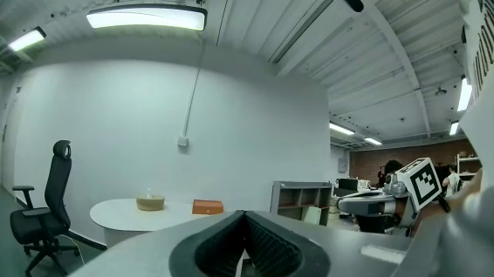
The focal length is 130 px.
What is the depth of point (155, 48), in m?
1.18
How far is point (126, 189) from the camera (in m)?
1.01
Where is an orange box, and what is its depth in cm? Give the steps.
Pixel: (208, 207)
Endpoints: (193, 206), (223, 208)
Size in the image = √((223 - 193)² + (208 - 206)²) = 30 px
True size ≈ 23.7 cm
Depth = focal length · true size / size in the image = 130 · 23.7 / 30 = 102.7 cm
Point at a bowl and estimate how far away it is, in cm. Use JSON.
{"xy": [150, 203], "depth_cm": 83.2}
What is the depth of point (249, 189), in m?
1.36
